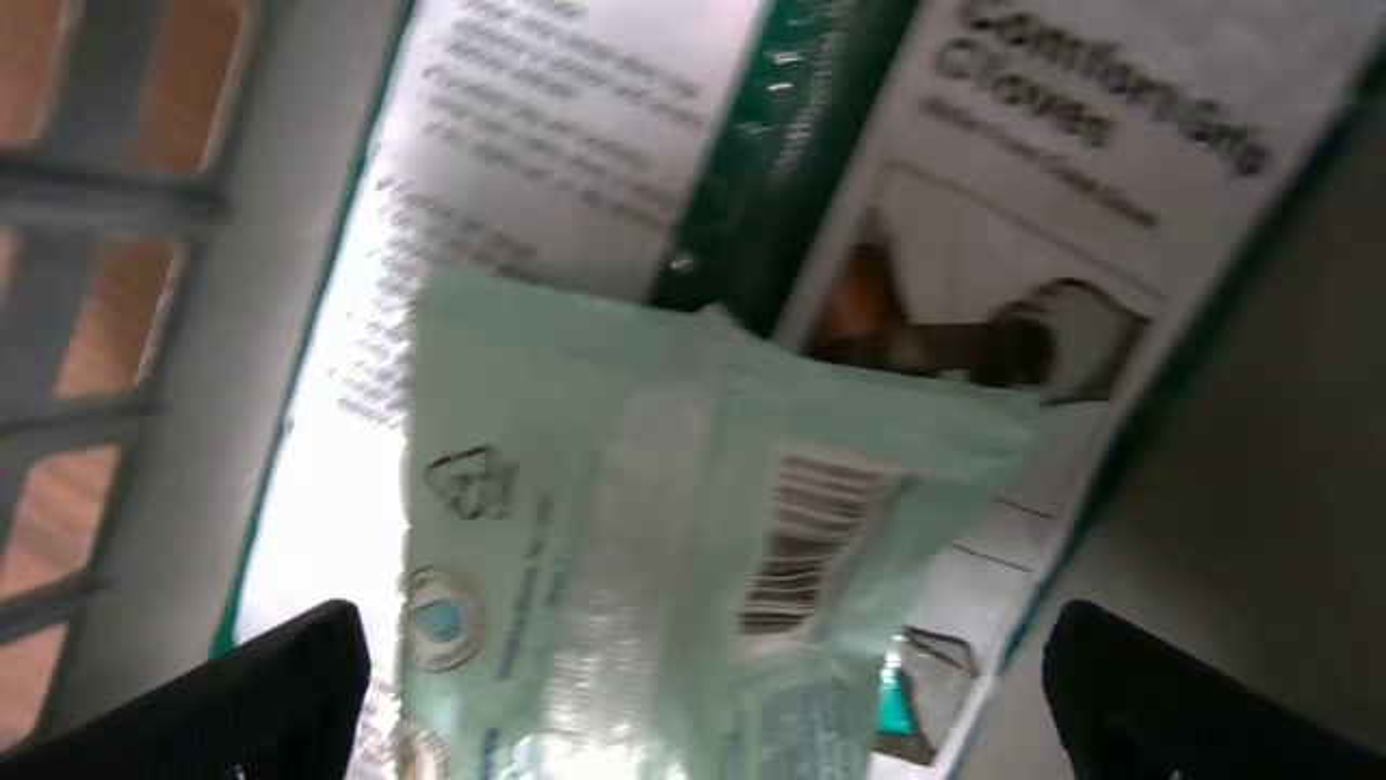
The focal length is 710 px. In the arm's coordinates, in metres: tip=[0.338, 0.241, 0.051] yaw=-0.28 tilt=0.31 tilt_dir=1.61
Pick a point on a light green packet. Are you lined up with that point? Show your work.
Light green packet: at (739, 486)
Spot straight below the gripper: (705, 572)
Gap right in the picture ≈ 0.006 m
Gap up in the picture ≈ 0.019 m
Picture right, in the arm's axes = (cos(yaw), sin(yaw)) = (cos(-0.28), sin(-0.28)) = (0.961, -0.276)
Picture up, in the arm's axes = (-sin(yaw), cos(yaw)) = (0.276, 0.961)
Move = gap right × picture right + gap up × picture up = 0.006 × (0.961, -0.276) + 0.019 × (0.276, 0.961) = (0.011, 0.017) m
New position = tip + move = (0.338, 0.241) + (0.011, 0.017) = (0.349, 0.258) m
Length of the move = √(0.011² + 0.017²) = 0.02025 m
Lined up (within 0.02 m)? 0.02025 ≥ 0.02, so no
